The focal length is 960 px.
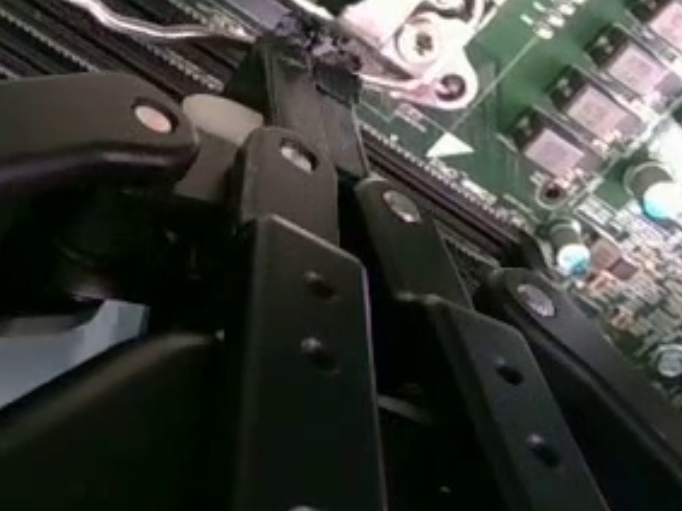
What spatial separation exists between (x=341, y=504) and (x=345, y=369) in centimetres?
1.6

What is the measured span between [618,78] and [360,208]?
0.238 ft

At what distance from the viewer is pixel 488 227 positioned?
0.196 meters

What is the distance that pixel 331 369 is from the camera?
8.5 cm

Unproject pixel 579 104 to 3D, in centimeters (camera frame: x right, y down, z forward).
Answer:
(4.2, -2.7, 17.5)

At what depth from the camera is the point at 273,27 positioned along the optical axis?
168 millimetres

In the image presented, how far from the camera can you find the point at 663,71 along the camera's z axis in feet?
0.566

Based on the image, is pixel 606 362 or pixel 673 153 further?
pixel 673 153

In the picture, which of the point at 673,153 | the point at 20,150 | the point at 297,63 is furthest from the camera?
the point at 673,153

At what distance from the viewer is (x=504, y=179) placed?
192 mm

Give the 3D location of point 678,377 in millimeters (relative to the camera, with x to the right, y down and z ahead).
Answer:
(73, 26, 224)

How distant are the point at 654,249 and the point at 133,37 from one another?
113mm

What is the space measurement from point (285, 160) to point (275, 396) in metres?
0.048

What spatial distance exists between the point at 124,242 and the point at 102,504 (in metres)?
0.043

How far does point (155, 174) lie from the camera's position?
4.14 inches

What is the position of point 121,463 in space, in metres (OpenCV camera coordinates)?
(-0.017, 0.016, 0.073)

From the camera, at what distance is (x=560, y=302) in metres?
0.127

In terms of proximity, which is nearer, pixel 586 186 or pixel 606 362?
pixel 606 362

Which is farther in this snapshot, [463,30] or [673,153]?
[673,153]

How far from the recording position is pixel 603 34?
175 millimetres

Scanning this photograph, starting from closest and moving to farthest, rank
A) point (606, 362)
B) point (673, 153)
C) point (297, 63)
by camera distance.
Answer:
point (606, 362) → point (297, 63) → point (673, 153)

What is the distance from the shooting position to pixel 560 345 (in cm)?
11.7

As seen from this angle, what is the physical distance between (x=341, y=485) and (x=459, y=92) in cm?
11.9
